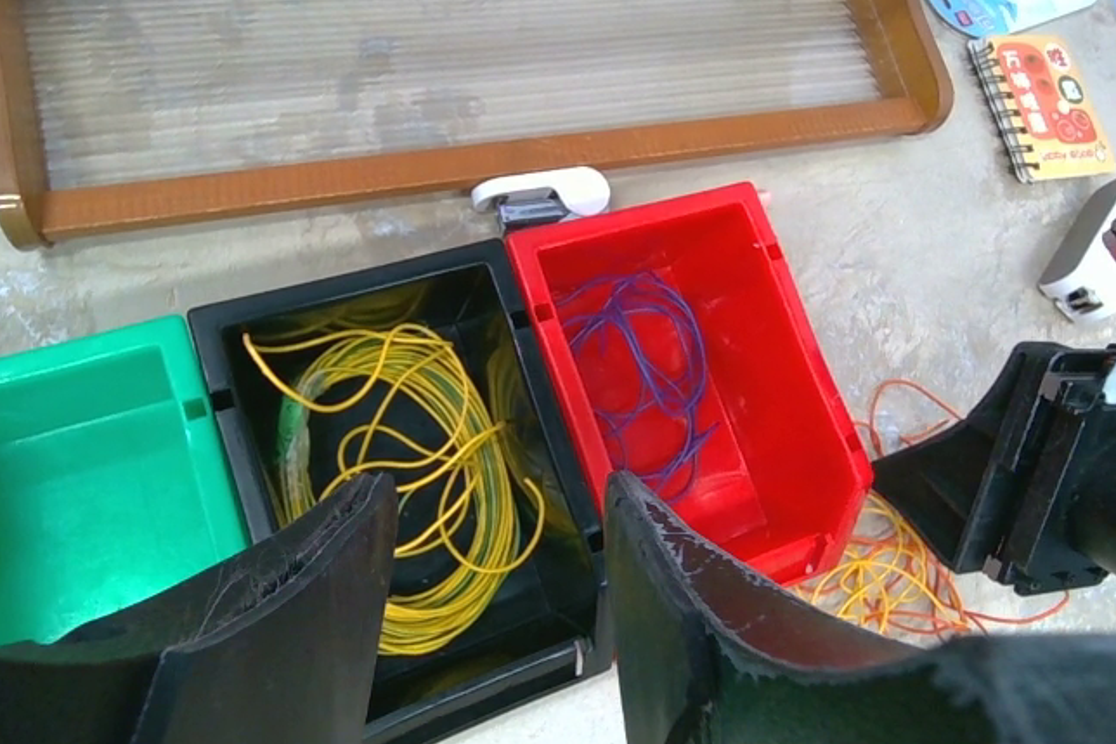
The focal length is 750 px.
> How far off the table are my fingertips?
7.9 inches
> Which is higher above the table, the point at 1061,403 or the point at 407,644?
The point at 1061,403
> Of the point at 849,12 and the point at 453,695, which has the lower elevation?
The point at 849,12
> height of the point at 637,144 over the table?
0.9 inches
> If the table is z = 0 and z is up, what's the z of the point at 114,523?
0.0 inches
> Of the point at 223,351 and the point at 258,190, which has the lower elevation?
The point at 258,190
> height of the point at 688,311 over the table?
0.8 inches
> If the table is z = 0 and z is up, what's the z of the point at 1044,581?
4.0 inches
